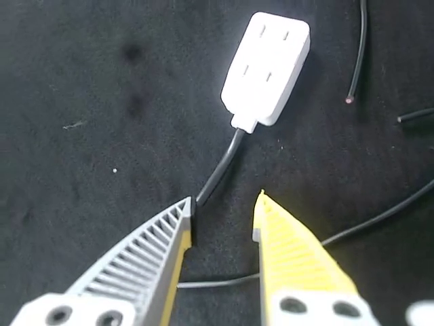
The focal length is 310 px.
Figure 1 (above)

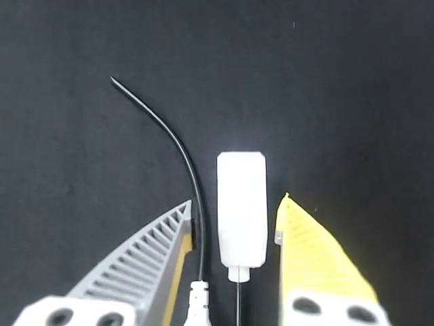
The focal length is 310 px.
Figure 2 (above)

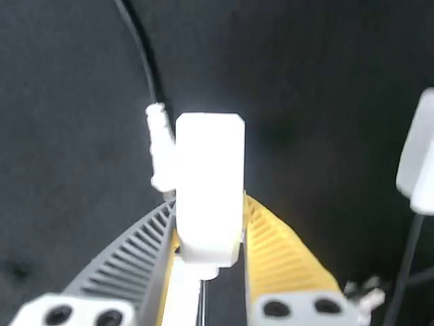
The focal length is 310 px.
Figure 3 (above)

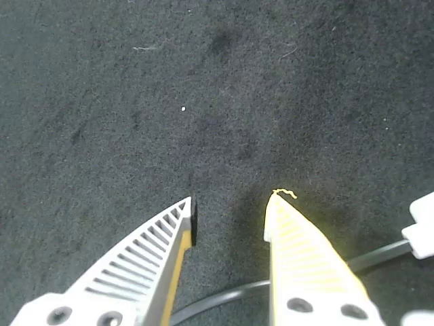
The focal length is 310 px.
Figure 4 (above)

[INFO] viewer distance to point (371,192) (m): 0.135
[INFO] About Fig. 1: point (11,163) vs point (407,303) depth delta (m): 0.081
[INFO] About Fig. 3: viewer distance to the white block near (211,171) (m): 0.104
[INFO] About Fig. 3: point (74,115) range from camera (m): 0.142
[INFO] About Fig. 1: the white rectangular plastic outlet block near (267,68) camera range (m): 0.150
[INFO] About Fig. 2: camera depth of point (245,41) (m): 0.164
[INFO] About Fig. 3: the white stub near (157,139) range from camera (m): 0.133
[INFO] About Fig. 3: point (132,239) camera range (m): 0.101
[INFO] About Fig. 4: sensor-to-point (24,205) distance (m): 0.181
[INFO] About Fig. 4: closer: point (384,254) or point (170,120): point (384,254)
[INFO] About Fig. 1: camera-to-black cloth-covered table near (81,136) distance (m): 0.198
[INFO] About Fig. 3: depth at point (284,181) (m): 0.153
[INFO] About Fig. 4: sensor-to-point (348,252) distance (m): 0.132
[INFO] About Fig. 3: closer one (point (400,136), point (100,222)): point (400,136)
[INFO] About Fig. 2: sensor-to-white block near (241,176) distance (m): 0.121
